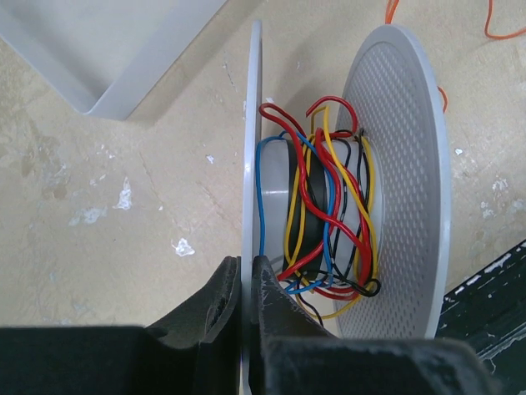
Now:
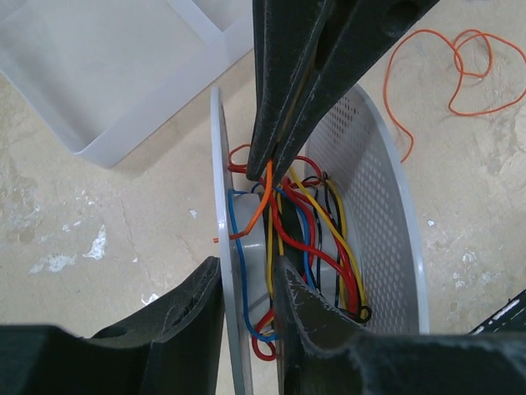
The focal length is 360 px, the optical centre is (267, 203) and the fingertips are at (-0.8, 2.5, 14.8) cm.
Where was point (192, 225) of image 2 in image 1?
[210, 171]
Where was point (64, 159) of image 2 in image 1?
[78, 115]
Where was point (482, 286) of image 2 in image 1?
[512, 213]
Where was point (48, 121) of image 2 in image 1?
[52, 81]
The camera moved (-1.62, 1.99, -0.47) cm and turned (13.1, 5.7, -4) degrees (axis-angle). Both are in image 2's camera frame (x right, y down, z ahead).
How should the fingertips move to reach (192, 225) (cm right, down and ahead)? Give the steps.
In image 1: (210, 171)
Lens distortion: small
Corrected for the turn = (210, 171) rotated by (-13.1, -5.7, 4) degrees = (172, 249)
Parallax in y = 249 - 225 = 24 px
Pixels from centre = 249 - 203 = 46 px
Depth = (focal length · move down - pixels from centre · move ahead) / parallax = (360 · 1.99 - 46 · (-0.47)) / 24 = (716.4 - (-21.62)) / 24 = 738.02 / 24 = 30.8 cm
Right of the camera = (x - centre x) · depth / focal length = (192 - 267) · 30.8 / 360 = -6.4 cm
Down from the camera = (y - centre y) · depth / focal length = (225 - 203) · 30.8 / 360 = 1.9 cm
Offset = (right, down, depth) - fingertips = (-6.4, 1.9, 30.8) - (-0.8, 2.5, 14.8) = (-5.6, -0.6, 16.0) cm
Would the fingertips close on that exact spot? no
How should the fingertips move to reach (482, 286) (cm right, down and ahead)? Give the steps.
In image 1: (512, 213)
Lens distortion: small
Corrected for the turn = (512, 213) rotated by (-13.1, -5.7, 4) degrees = (467, 310)
Parallax in y = 310 - 286 = 24 px
Pixels from centre = 310 - 203 = 107 px
Depth = (focal length · move down - pixels from centre · move ahead) / parallax = (360 · 1.99 - 107 · (-0.47)) / 24 = (716.4 - (-50.29)) / 24 = 766.69 / 24 = 31.9 cm
Right of the camera ≈ 19.2 cm
Down from the camera ≈ 7.4 cm
Offset = (right, down, depth) - fingertips = (19.2, 7.4, 31.9) - (-0.8, 2.5, 14.8) = (20.0, 4.9, 17.1) cm
Would the fingertips close on that exact spot? no
